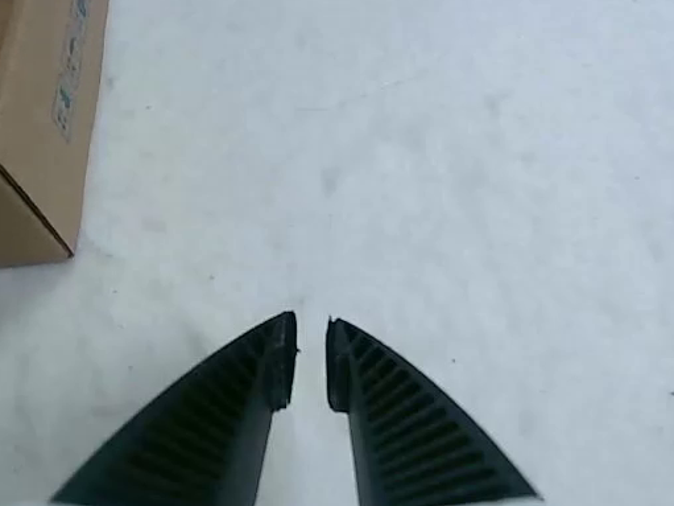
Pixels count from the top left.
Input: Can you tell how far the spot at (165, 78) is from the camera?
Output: 23.9cm
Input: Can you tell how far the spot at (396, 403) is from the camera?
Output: 10.7cm
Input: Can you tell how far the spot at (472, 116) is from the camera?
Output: 22.7cm
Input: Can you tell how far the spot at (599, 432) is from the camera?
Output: 17.5cm
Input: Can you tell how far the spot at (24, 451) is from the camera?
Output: 17.2cm
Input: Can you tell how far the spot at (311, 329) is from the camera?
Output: 19.0cm
